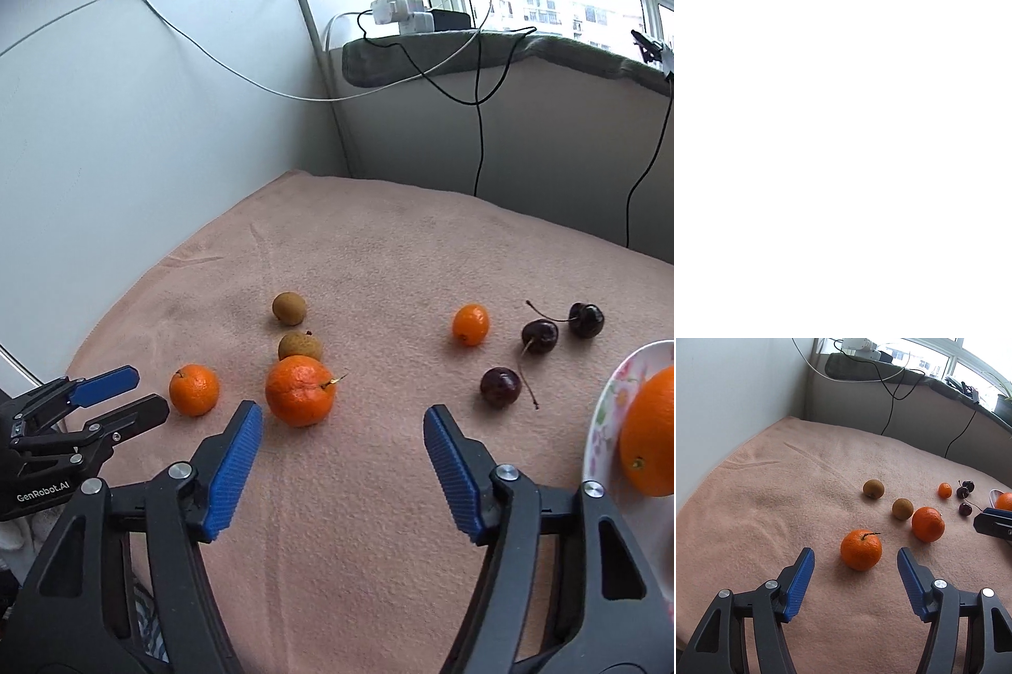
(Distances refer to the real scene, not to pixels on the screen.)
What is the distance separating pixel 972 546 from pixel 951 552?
0.159 ft

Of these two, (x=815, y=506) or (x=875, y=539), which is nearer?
(x=875, y=539)

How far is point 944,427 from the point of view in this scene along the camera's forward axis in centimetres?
44.4

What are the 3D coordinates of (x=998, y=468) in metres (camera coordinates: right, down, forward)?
(0.635, -0.158, 0.480)

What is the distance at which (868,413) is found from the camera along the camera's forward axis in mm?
471

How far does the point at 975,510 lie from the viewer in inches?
9.89

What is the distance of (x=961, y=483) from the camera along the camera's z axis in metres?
0.310

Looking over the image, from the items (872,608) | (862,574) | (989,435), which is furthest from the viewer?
(989,435)

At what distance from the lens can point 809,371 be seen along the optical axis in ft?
1.335

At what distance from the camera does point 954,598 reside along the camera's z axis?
58 mm

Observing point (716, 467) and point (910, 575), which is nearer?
point (910, 575)

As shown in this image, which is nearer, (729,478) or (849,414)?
(729,478)

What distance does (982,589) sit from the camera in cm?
5.8

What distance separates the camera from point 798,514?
7.28 inches

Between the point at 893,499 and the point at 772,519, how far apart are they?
15.9cm

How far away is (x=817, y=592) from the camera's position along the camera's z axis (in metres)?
0.130

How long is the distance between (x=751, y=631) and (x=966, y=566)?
0.238 metres

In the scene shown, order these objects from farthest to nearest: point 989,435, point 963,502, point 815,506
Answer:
point 989,435 → point 963,502 → point 815,506

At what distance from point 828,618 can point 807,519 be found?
10.4 cm

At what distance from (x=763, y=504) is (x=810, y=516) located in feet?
0.194

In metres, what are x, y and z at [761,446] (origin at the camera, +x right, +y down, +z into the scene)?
(-0.151, -0.106, 0.270)

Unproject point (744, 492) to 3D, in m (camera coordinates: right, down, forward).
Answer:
(-0.126, -0.017, 0.191)

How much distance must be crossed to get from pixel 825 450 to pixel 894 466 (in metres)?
0.127
